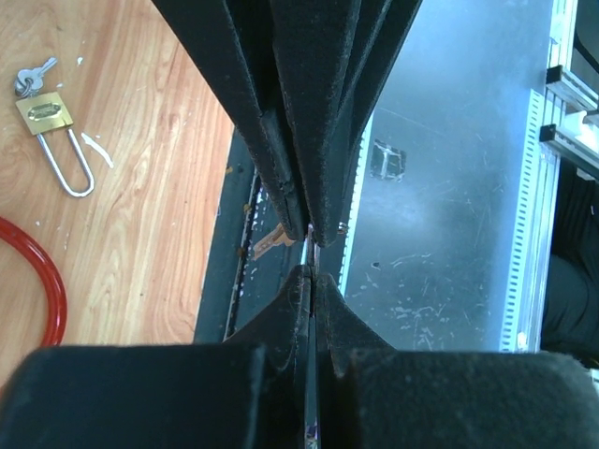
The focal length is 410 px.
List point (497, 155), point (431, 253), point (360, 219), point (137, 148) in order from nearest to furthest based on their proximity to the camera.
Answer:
point (137, 148) → point (360, 219) → point (431, 253) → point (497, 155)

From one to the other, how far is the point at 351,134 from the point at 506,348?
666 millimetres

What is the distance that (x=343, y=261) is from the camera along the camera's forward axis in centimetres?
46.8

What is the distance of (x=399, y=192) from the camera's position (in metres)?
0.514

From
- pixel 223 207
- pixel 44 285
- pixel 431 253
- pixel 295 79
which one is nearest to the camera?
pixel 295 79

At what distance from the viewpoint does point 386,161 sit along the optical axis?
0.502 m

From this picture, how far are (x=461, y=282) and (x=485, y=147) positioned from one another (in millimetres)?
212

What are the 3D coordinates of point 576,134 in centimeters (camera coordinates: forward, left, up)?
(74.1, -52.4, 17.1)

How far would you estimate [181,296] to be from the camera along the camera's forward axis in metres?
0.373

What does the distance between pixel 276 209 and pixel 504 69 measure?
0.675 m

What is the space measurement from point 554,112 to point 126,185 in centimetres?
74.4

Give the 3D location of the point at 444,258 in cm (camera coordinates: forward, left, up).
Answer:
(56.3, -20.5, -4.8)

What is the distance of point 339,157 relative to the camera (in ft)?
0.331

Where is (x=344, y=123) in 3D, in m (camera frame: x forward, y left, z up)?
(0.103, -0.012, 0.026)

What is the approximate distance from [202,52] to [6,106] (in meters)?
0.309

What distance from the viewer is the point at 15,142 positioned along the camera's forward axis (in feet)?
1.010

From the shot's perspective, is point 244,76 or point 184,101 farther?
point 184,101

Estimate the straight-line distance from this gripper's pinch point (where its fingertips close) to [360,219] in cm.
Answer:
33.9

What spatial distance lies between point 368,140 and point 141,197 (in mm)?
268

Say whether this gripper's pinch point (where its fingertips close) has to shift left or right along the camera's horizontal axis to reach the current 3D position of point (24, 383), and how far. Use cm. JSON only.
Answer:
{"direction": "left", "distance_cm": 2.8}

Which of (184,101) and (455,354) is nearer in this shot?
(455,354)

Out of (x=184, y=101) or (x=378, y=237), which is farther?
(x=378, y=237)

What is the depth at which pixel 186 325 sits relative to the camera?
37.6 cm

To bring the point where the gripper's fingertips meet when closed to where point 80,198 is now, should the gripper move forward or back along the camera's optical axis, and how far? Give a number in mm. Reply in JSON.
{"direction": "forward", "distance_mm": 181}

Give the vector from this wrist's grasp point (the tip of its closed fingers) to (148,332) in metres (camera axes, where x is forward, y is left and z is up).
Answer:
(0.209, 0.137, -0.075)

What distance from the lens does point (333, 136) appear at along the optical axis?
0.308 ft

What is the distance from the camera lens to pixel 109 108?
34.1 centimetres
